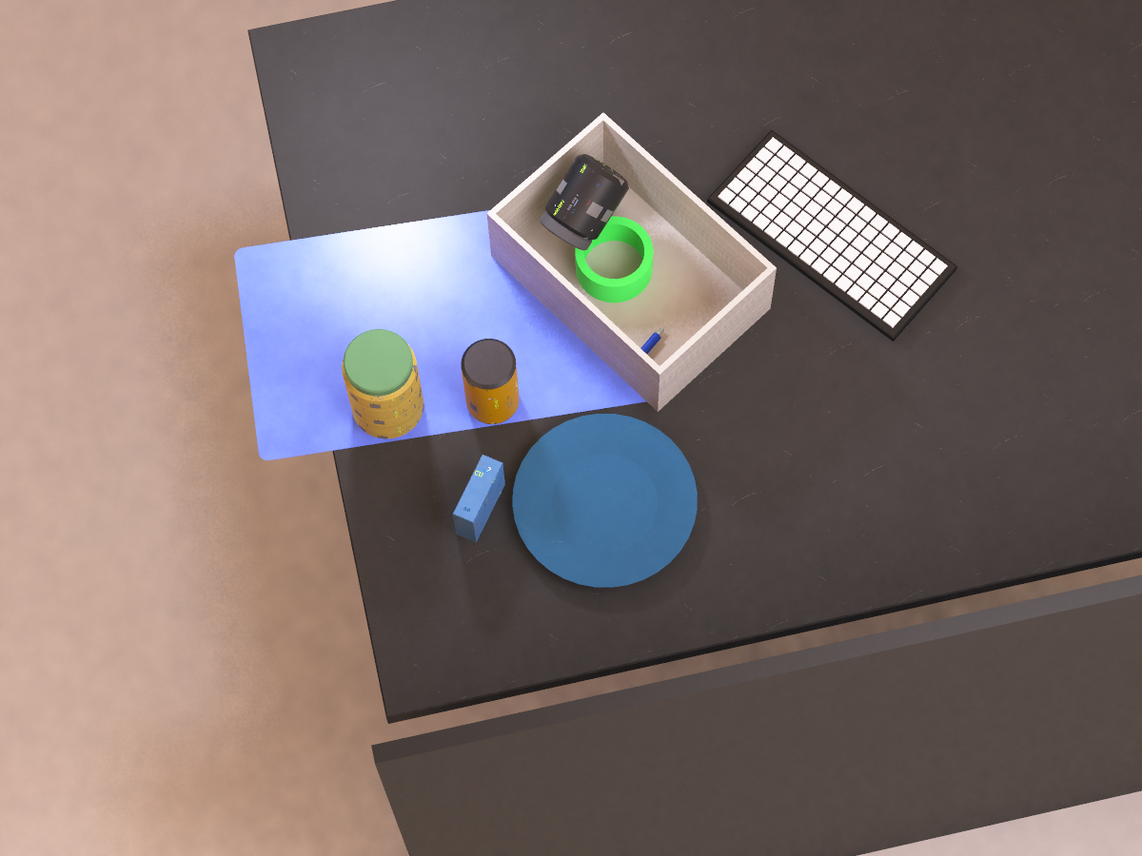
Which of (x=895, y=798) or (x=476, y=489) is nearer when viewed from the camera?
(x=476, y=489)

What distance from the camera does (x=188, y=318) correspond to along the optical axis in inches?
156.26

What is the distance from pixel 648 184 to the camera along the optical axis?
3066 mm

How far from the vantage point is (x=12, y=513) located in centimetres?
384.9

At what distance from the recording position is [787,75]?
3188mm

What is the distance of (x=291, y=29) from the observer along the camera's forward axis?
3.223m

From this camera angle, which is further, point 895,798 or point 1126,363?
point 895,798

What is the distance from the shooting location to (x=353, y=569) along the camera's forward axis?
3.808 m

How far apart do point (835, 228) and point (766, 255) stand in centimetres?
9.3

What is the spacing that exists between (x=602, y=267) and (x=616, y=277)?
21 mm

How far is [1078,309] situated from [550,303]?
0.663 m

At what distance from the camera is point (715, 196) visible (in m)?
3.109

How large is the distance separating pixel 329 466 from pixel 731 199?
1.028 meters

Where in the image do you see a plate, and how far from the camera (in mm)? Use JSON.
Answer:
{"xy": [604, 500], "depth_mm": 2971}

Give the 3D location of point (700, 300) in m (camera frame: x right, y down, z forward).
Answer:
(0.164, -0.161, 3.068)

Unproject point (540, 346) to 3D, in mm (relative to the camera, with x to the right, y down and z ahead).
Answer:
(-39, -102, 3051)

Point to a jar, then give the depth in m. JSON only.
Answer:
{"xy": [383, 383], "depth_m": 2.874}

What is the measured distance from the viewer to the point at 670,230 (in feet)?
10.185

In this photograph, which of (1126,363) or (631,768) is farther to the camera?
(1126,363)
